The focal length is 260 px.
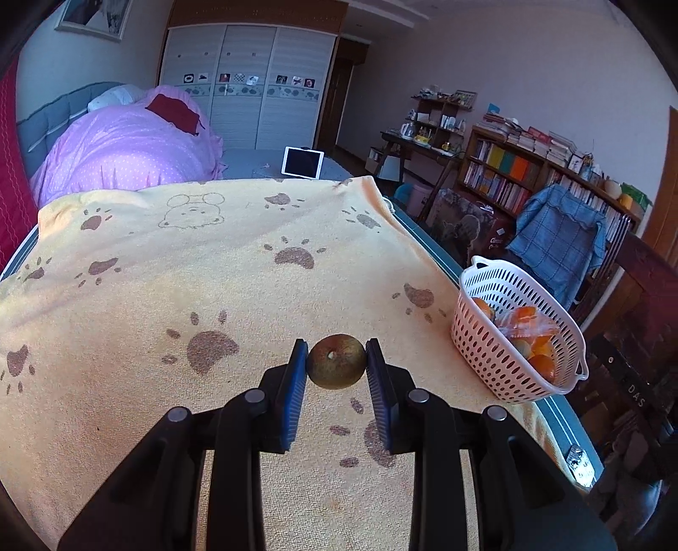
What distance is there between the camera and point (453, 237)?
6.066 ft

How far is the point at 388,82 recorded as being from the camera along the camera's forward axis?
3.206 metres

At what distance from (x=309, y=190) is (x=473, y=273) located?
0.323 m

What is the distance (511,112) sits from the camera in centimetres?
155.0

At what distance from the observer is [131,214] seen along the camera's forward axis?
0.978ft

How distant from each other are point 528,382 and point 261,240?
0.319 meters

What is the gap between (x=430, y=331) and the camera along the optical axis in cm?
26.4

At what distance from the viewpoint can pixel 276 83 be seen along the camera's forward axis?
107.07 inches

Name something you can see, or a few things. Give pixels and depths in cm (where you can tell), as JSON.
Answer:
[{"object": "yellow paw-print towel", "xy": [212, 276], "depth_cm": 24.8}, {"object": "white slotted basket", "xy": [479, 339], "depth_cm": 20.2}, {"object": "small brown-green round fruit", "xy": [337, 367], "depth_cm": 10.9}, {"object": "pink quilt", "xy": [127, 148]}]

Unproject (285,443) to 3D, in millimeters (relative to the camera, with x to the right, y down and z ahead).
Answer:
(-15, 49, 66)

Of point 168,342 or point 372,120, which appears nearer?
point 168,342

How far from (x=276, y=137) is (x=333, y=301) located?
3677mm

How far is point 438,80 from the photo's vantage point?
7.513 ft

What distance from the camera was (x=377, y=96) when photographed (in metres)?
3.526

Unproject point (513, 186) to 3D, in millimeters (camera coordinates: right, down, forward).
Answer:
(1400, -739, 1618)

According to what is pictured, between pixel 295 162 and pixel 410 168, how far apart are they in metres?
2.181

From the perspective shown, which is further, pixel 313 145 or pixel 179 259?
pixel 313 145

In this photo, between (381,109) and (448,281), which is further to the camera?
(381,109)
